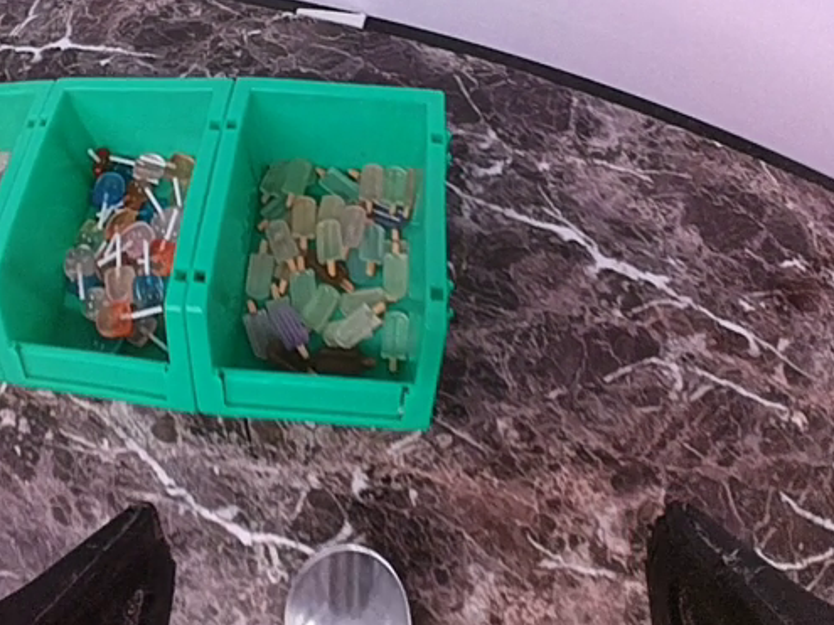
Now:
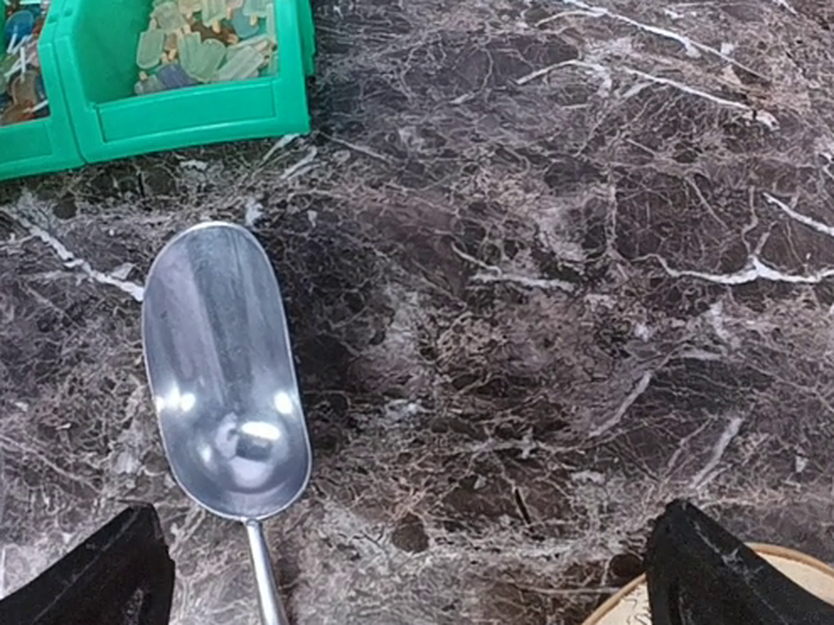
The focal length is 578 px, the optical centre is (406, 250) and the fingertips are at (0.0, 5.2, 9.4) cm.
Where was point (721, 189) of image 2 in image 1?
[748, 490]
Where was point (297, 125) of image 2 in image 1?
[419, 426]
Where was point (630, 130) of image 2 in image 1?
[688, 435]
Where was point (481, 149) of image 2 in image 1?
[564, 448]
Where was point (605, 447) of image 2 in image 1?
out of view
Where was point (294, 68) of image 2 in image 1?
[428, 384]
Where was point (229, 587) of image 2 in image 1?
out of view
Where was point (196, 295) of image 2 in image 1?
[330, 596]
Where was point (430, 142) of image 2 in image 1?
[523, 436]
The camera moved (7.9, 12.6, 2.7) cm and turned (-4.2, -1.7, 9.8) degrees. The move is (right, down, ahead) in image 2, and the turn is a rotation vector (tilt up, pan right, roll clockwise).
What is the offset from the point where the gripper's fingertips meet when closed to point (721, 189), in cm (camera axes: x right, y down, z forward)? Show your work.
Match in image 1: (748, 490)
Lens distortion: too large to triangulate
Depth: about 28.2 cm
Right of the camera: about 17.2 cm
Down from the camera: about -3.3 cm
Offset = (right, down, depth) - fingertips = (17.2, -3.3, 28.2) - (0.0, 5.2, 9.4) = (17.2, -8.5, 18.8) cm
Would the fingertips close on that exact spot? no
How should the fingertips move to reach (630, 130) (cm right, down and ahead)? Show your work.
Match in image 1: (688, 435)
Lens distortion: too large to triangulate
Depth: about 29.6 cm
Right of the camera: about 12.3 cm
Down from the camera: about -6.6 cm
Offset = (right, down, depth) - fingertips = (12.3, -6.6, 29.6) - (0.0, 5.2, 9.4) = (12.3, -11.8, 20.2) cm
Would the fingertips close on that exact spot? no
